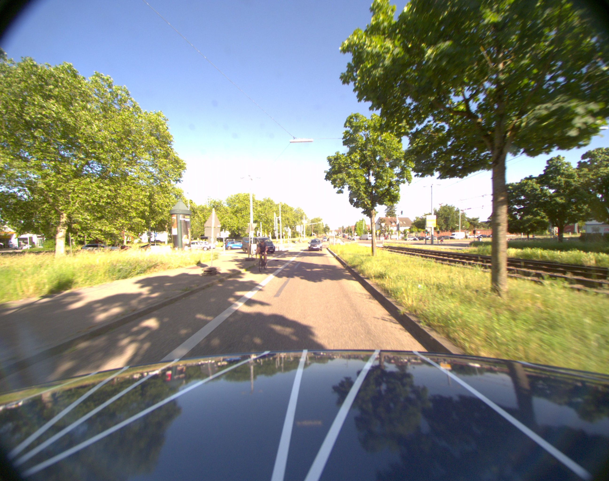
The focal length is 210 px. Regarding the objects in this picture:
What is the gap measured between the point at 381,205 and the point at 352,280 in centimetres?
953

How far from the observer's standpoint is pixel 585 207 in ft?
82.8

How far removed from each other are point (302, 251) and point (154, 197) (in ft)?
58.2

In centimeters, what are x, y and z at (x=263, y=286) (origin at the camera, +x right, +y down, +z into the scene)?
(-154, 161, 784)

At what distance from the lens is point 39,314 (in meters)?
4.85

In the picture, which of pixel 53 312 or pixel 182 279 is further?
pixel 182 279

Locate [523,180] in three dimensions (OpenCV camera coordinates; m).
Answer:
(32.86, -9.48, 32.24)

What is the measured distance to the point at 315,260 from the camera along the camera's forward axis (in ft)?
54.8

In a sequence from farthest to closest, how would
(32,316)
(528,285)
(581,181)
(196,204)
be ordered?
1. (196,204)
2. (581,181)
3. (528,285)
4. (32,316)

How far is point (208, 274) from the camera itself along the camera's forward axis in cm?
926

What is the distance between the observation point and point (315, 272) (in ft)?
35.6

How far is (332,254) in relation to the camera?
69.9 ft

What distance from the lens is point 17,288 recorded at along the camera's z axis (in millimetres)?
5968

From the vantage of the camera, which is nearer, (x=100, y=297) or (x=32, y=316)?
(x=32, y=316)

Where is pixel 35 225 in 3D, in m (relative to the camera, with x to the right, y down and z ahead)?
(-29.22, -1.91, 23.16)

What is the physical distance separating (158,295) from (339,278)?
20.8 feet

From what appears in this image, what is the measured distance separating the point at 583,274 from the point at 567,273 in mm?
584

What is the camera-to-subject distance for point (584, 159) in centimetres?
3061

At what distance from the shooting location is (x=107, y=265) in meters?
8.07

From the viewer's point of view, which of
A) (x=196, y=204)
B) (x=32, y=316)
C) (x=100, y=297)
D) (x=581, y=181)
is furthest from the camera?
(x=196, y=204)

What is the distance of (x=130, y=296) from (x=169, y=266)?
4.98 m

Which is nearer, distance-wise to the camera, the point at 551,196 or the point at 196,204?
the point at 551,196

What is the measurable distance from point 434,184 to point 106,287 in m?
53.9
